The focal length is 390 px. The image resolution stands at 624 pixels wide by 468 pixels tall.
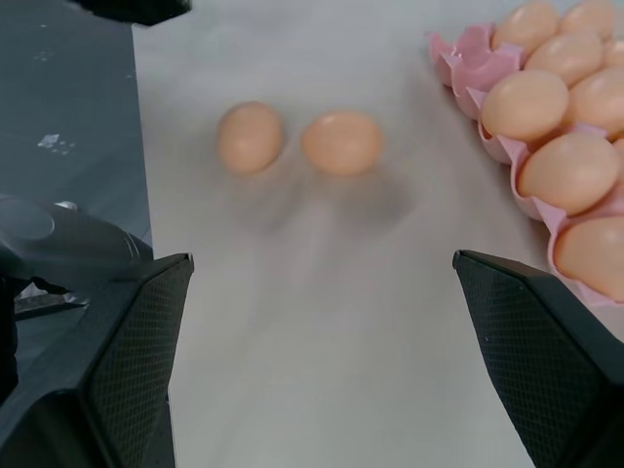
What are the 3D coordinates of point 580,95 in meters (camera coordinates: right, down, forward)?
(0.168, -0.084, 0.234)

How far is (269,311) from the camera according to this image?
0.200 metres

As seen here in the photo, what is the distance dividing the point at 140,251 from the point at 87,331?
18.49 inches

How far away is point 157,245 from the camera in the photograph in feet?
0.741

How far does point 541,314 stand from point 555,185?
166 mm

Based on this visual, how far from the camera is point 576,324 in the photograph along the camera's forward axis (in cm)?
6.3

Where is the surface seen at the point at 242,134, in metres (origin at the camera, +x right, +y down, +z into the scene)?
(-0.039, -0.061, 0.237)

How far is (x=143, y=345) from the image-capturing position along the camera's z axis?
69 mm

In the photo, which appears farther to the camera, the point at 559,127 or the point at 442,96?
the point at 442,96

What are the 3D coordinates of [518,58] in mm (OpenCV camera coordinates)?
(152, -125, 275)

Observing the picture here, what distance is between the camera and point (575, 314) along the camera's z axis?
0.213 feet

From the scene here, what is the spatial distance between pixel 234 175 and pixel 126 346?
0.206 m

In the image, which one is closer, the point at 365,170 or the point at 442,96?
the point at 365,170

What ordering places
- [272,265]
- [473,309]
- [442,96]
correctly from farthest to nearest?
1. [442,96]
2. [272,265]
3. [473,309]

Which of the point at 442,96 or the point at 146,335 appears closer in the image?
the point at 146,335

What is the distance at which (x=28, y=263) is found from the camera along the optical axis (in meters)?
0.352

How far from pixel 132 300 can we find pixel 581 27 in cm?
36.4

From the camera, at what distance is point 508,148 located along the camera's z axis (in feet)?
0.723

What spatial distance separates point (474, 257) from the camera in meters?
0.094

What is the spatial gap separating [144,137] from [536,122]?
0.258 m

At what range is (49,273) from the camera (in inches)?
14.88

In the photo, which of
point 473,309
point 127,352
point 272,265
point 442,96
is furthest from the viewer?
point 442,96

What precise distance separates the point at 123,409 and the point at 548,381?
2.79 inches
